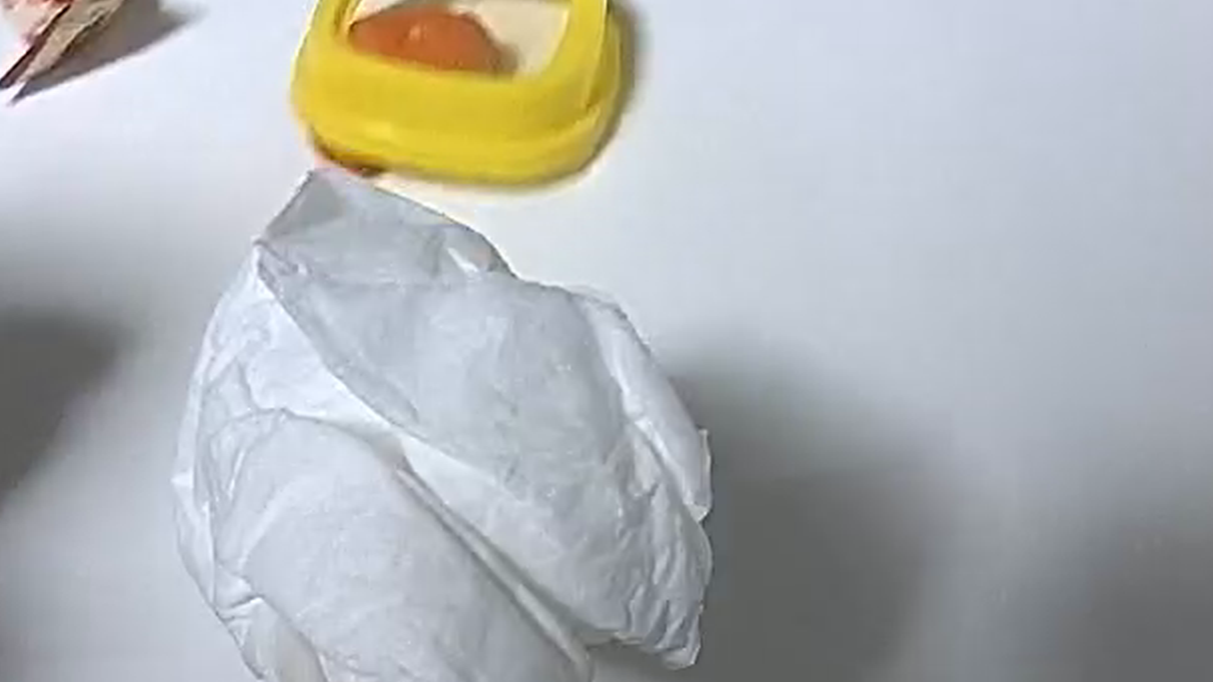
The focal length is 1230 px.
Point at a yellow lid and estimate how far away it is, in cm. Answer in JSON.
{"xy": [537, 121], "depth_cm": 24.6}
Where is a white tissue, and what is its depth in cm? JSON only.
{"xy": [437, 473], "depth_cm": 10.5}
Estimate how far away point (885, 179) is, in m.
0.24
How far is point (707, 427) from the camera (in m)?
0.22
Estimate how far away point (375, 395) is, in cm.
10.7
